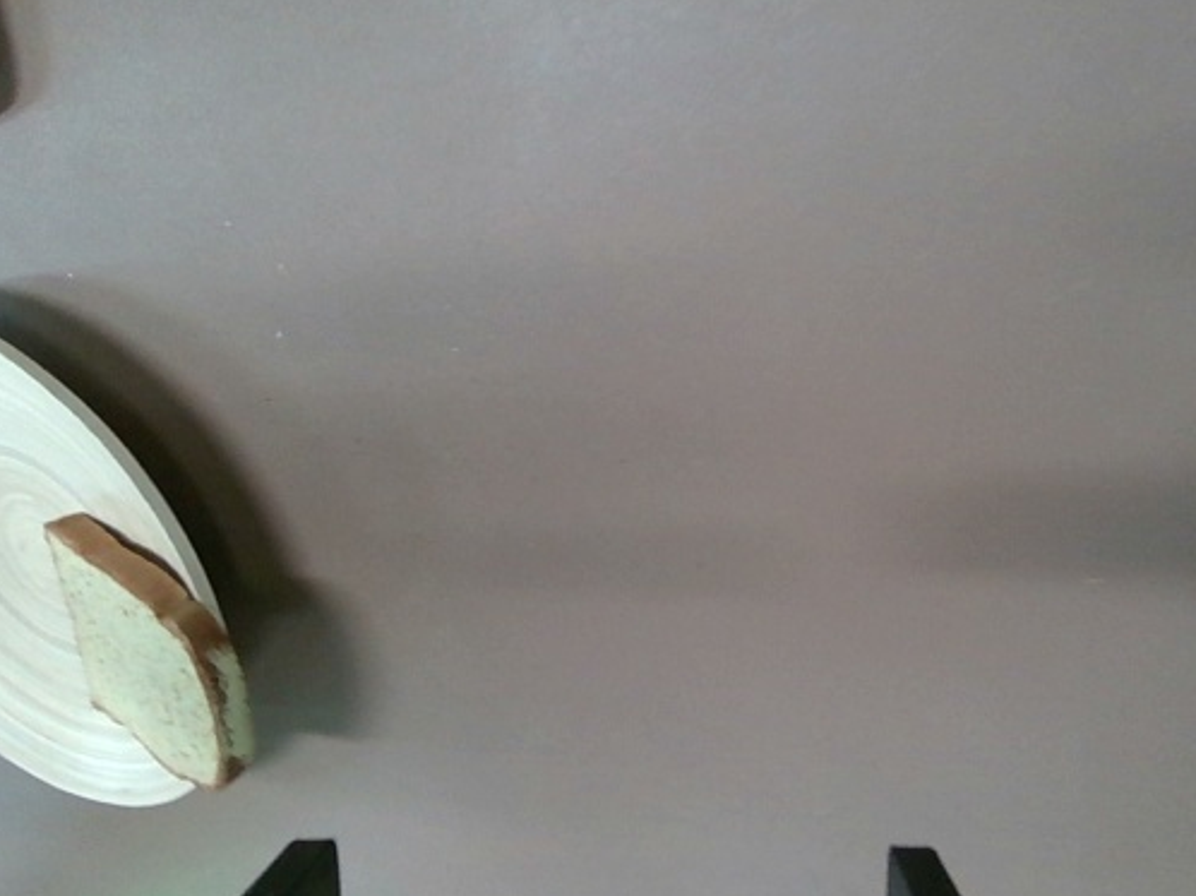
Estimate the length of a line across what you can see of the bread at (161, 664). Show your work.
Physical span ≈ 12.3 cm
Edge pixels: (126, 542), (195, 784)
Span in the image = √((195 - 126)² + (784 - 542)²) = 252 px
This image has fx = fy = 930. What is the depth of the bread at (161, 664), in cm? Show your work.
Depth = focal length · physical span / span in the image = 930 · 12.3 / 252 = 45.4 cm
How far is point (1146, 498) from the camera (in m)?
0.30
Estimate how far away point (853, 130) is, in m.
0.28
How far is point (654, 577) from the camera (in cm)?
38.1
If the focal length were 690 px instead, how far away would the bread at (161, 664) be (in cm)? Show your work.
Depth = focal length · physical span / span in the image = 690 · 12.3 / 252 = 33.7 cm
